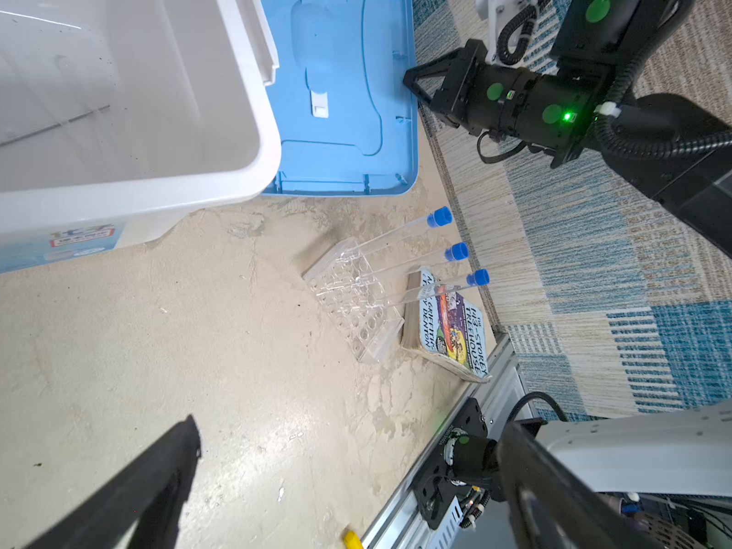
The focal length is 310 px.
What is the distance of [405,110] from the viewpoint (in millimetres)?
387

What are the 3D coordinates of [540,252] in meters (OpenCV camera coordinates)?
(0.337, -0.041, 0.619)

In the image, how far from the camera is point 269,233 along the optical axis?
0.35m

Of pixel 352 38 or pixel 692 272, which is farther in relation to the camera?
pixel 692 272

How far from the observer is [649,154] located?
244mm

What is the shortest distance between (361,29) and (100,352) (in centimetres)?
41.0

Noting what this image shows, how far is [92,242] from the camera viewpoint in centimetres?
19.1

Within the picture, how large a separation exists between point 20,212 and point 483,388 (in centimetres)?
64.4

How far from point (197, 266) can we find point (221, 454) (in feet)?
0.54

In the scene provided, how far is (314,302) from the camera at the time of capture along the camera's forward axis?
0.37 m

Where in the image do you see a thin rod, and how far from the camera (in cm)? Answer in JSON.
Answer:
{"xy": [22, 137], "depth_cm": 21.2}

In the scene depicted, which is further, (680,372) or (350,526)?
(680,372)

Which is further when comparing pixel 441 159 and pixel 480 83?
pixel 441 159

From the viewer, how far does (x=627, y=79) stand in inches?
9.84

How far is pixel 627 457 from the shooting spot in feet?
1.03

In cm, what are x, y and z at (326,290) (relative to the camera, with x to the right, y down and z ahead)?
(-5.2, 1.8, 38.6)

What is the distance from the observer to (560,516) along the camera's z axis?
0.238 ft

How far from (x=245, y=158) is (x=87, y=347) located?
0.642ft
